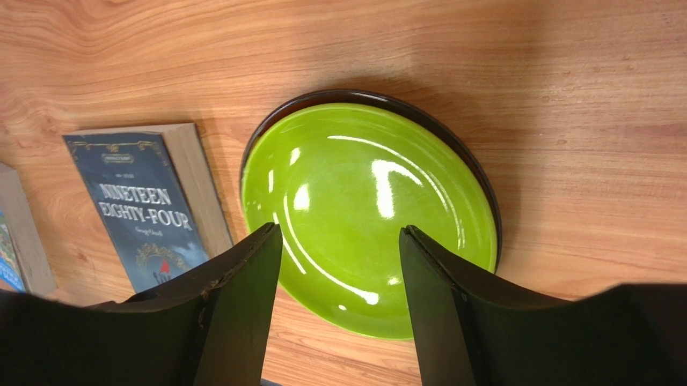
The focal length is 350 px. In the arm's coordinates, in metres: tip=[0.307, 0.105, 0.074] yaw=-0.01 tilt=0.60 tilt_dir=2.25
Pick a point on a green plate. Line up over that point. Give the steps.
Green plate: at (371, 185)
Going straight down, the gripper lands at: (374, 189)
Offset right in the picture ≈ -0.002 m
Offset up in the picture ≈ 0.003 m
Picture right, in the arm's axes = (cos(yaw), sin(yaw)) = (cos(-0.01), sin(-0.01)) = (1.000, -0.010)
Picture up, in the arm's axes = (-sin(yaw), cos(yaw)) = (0.010, 1.000)
Move = offset right · picture right + offset up · picture up = -0.002 · (1.000, -0.010) + 0.003 · (0.010, 1.000) = (-0.002, 0.003) m
New position = tip + move = (0.307, 0.105) + (-0.002, 0.003) = (0.305, 0.108) m
Length of the move = √((-0.002)² + 0.003²) = 0.004 m
Already lined up (within 0.02 m)? 0.004 < 0.02, so yes
